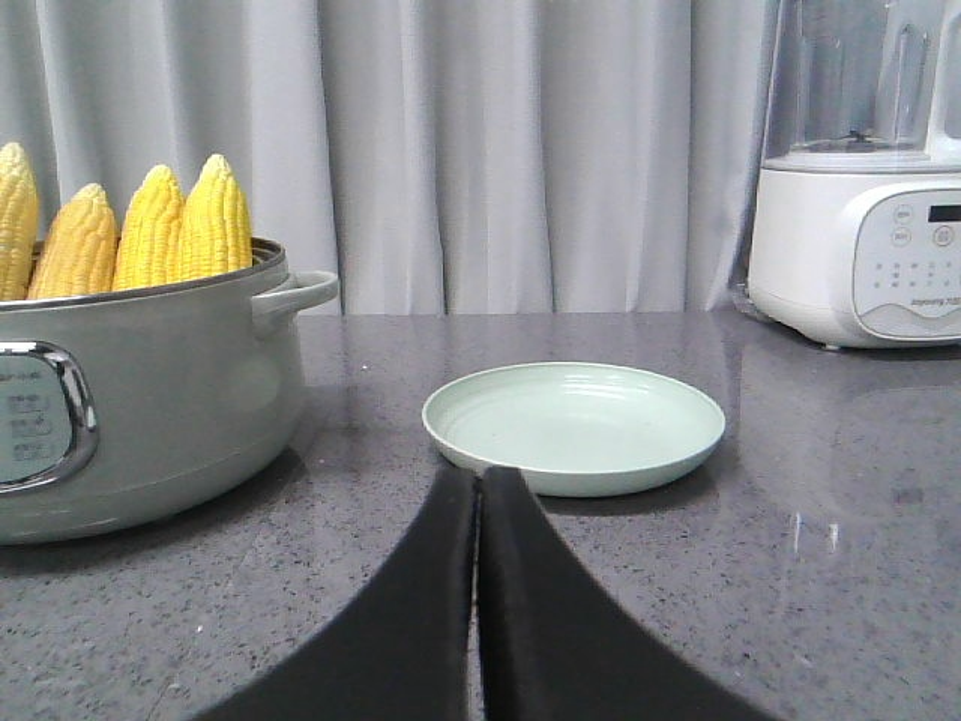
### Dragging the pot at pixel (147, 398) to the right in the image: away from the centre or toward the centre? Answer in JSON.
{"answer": "toward the centre"}

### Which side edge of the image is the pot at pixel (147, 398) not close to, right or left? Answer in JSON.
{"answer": "right"}

